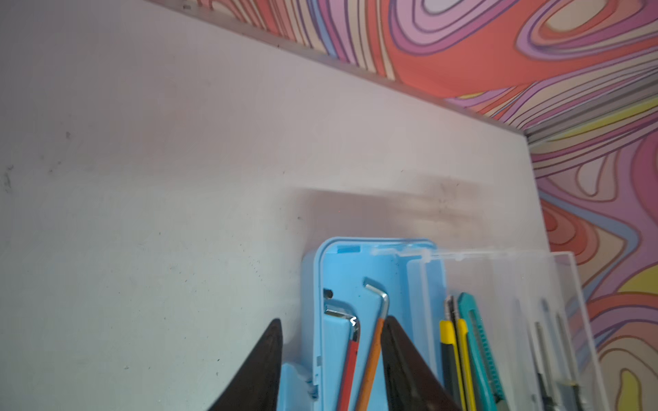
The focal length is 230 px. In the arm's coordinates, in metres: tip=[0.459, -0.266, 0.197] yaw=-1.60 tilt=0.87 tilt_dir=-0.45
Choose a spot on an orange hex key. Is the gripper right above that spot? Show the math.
Orange hex key: pixel (372, 356)
Going straight down, the gripper lands at: (257, 301)
Error right in the picture ≈ 0.138 m
Error up in the picture ≈ -0.063 m
Picture right, in the arm's axes = (cos(yaw), sin(yaw)) = (cos(-1.60), sin(-1.60)) = (-0.029, -1.000)
Picture up, in the arm's axes = (-sin(yaw), cos(yaw)) = (1.000, -0.029)
Move = error right × picture right + error up × picture up = 0.138 × (-0.029, -1.000) + (-0.063) × (1.000, -0.029) = (-0.067, -0.136) m
Goal = tip + move = (0.459, -0.266) + (-0.067, -0.136) = (0.392, -0.402) m
Length of the move = √((-0.067)² + (-0.136)²) = 0.152 m
Lined up (within 0.02 m)? 0.152 ≥ 0.02, so no
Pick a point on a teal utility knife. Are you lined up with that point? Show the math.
Teal utility knife: pixel (478, 341)
Going straight down, the gripper lands at: (257, 301)
Error right in the picture ≈ 0.216 m
Error up in the picture ≈ -0.040 m
Picture right, in the arm's axes = (cos(yaw), sin(yaw)) = (cos(-1.60), sin(-1.60)) = (-0.029, -1.000)
Picture up, in the arm's axes = (-sin(yaw), cos(yaw)) = (1.000, -0.029)
Move = error right × picture right + error up × picture up = 0.216 × (-0.029, -1.000) + (-0.040) × (1.000, -0.029) = (-0.046, -0.215) m
Goal = tip + move = (0.459, -0.266) + (-0.046, -0.215) = (0.413, -0.481) m
Length of the move = √((-0.046)² + (-0.215)²) = 0.220 m
Lined up (within 0.02 m)? 0.220 ≥ 0.02, so no
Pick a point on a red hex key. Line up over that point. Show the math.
Red hex key: pixel (351, 359)
Going straight down, the gripper lands at: (257, 301)
Error right in the picture ≈ 0.108 m
Error up in the picture ≈ -0.063 m
Picture right, in the arm's axes = (cos(yaw), sin(yaw)) = (cos(-1.60), sin(-1.60)) = (-0.029, -1.000)
Picture up, in the arm's axes = (-sin(yaw), cos(yaw)) = (1.000, -0.029)
Move = error right × picture right + error up × picture up = 0.108 × (-0.029, -1.000) + (-0.063) × (1.000, -0.029) = (-0.066, -0.106) m
Goal = tip + move = (0.459, -0.266) + (-0.066, -0.106) = (0.393, -0.372) m
Length of the move = √((-0.066)² + (-0.106)²) = 0.125 m
Lined up before the move (within 0.02 m)? 0.125 ≥ 0.02, so no
